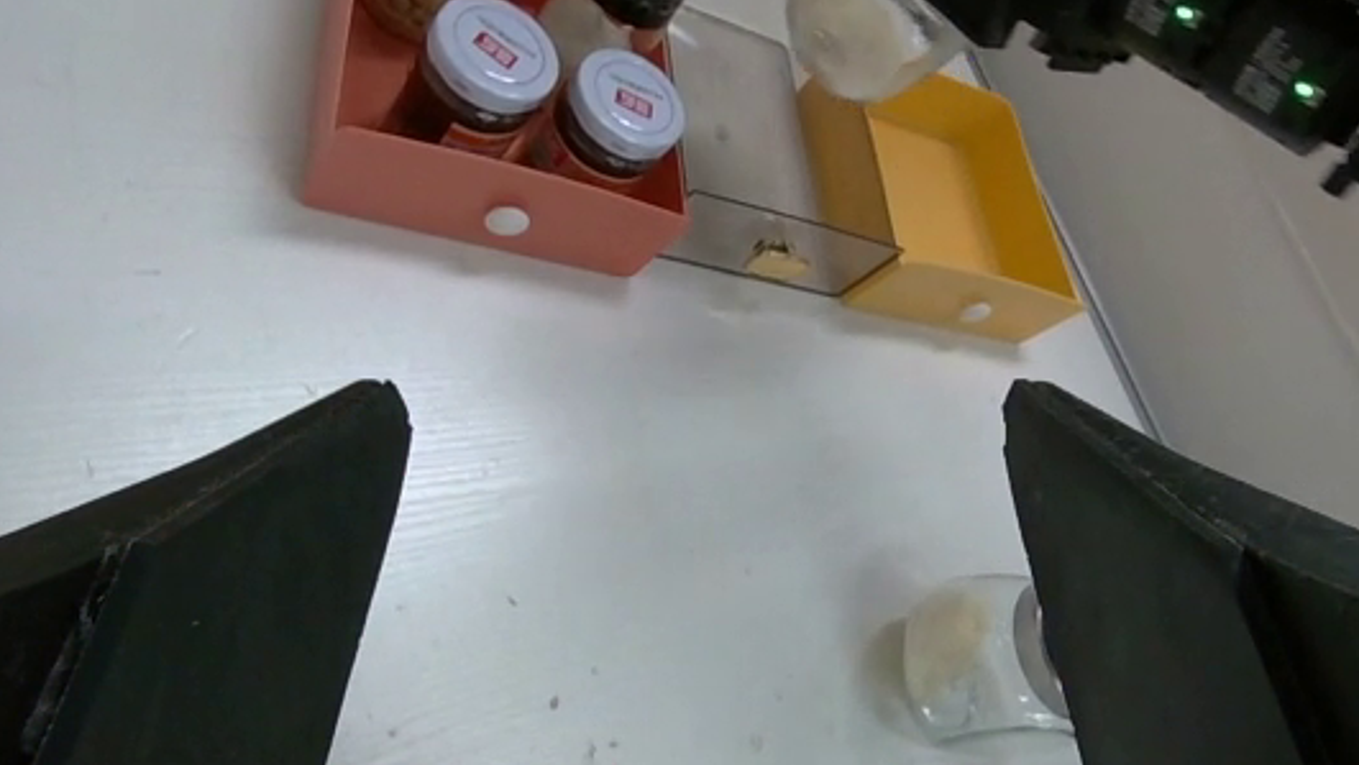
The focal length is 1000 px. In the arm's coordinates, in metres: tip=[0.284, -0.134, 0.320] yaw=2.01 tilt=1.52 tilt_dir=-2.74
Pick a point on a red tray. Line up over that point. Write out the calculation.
Red tray: pixel (367, 172)
Where the gripper would land: (245, 752)
Offset right in the picture: about -0.019 m, after correcting for the viewing angle (in raw pixels, the point is right of the landing spot)
Offset up in the picture: about 0.239 m
Picture right, in the arm's axes = (cos(yaw), sin(yaw)) = (cos(2.01), sin(2.01)) = (-0.425, 0.905)
Picture up, in the arm's axes = (-sin(yaw), cos(yaw)) = (-0.905, -0.425)
Move = offset right * picture right + offset up * picture up = -0.019 * (-0.425, 0.905) + 0.239 * (-0.905, -0.425) = (-0.208, -0.119) m
Target = tip + move = (0.284, -0.134) + (-0.208, -0.119) = (0.076, -0.253) m
Length of the move = sqrt((-0.208)^2 + (-0.119)^2) = 0.240 m
Lined up before the move (within 0.02 m)? 0.240 >= 0.02, so no
